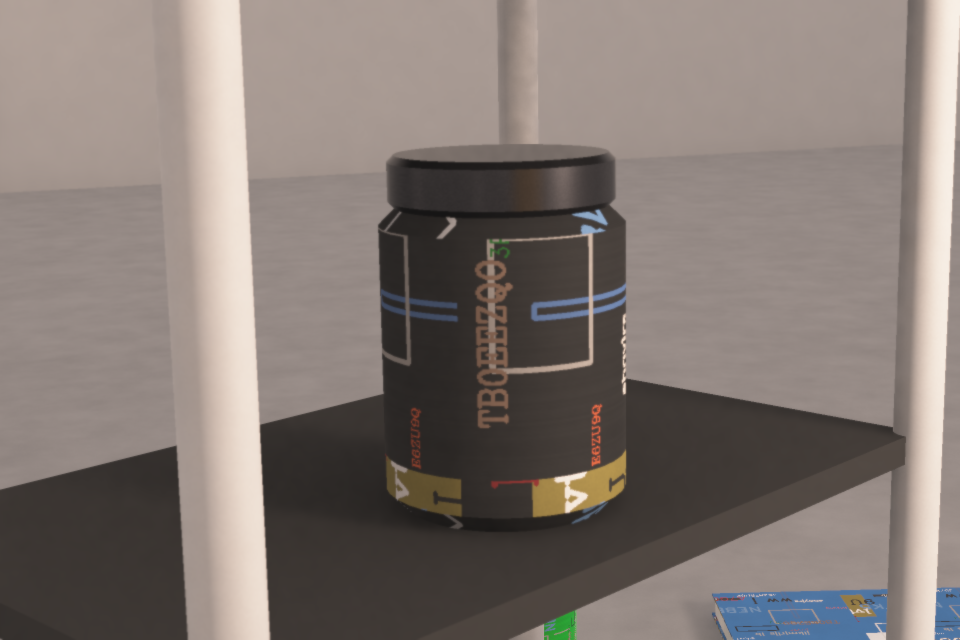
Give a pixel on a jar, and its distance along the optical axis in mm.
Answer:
(503, 335), 402 mm

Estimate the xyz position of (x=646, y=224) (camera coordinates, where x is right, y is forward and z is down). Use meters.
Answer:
(0.271, 2.462, -0.156)

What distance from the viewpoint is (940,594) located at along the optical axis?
0.820 metres

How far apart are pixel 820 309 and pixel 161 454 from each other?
130.1 centimetres

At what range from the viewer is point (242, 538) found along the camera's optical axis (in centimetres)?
29.5

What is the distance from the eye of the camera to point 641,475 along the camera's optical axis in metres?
0.469

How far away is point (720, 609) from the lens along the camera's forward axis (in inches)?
31.70

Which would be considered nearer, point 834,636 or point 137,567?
point 137,567

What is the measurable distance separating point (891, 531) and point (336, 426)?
19.6 cm

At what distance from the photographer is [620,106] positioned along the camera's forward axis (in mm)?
3651

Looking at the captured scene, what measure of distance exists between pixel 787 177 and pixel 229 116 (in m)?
2.980

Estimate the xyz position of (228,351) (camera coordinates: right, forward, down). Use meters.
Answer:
(-0.048, 0.287, 0.006)

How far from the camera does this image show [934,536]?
0.513m

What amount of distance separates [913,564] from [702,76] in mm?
3302

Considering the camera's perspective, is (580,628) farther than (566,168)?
Yes

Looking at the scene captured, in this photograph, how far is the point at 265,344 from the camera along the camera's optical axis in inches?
61.88

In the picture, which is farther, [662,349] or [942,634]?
[662,349]

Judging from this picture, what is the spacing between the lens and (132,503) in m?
0.450
